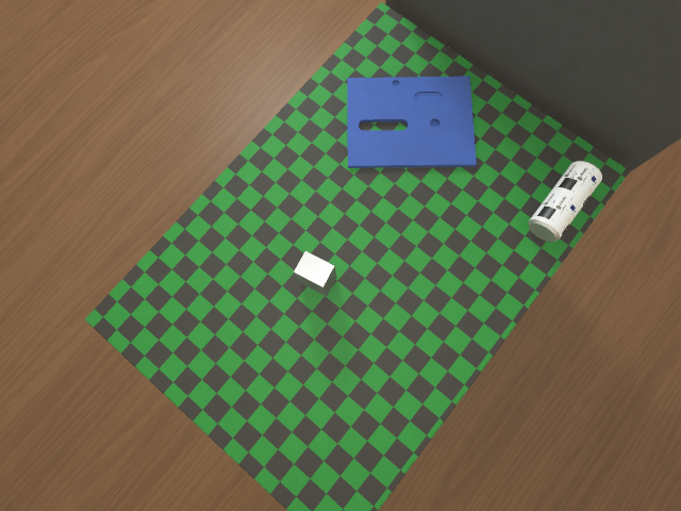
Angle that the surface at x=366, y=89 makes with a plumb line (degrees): 90
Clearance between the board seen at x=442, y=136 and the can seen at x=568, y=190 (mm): 123
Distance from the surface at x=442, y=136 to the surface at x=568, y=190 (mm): 221
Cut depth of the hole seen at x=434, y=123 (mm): 7
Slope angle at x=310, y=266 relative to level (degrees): 0
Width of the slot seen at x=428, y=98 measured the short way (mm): 27
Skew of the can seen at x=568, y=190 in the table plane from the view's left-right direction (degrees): 51
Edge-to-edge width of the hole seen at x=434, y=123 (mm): 17
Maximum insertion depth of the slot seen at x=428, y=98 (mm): 3
